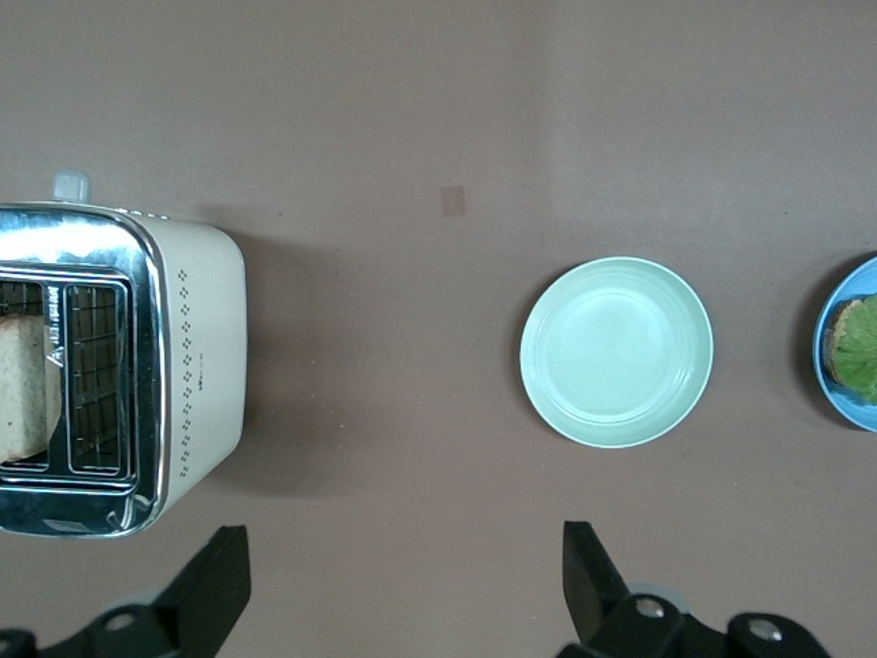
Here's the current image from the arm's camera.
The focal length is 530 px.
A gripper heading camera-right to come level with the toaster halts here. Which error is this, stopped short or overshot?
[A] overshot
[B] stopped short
A
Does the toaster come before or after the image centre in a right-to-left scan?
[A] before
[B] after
B
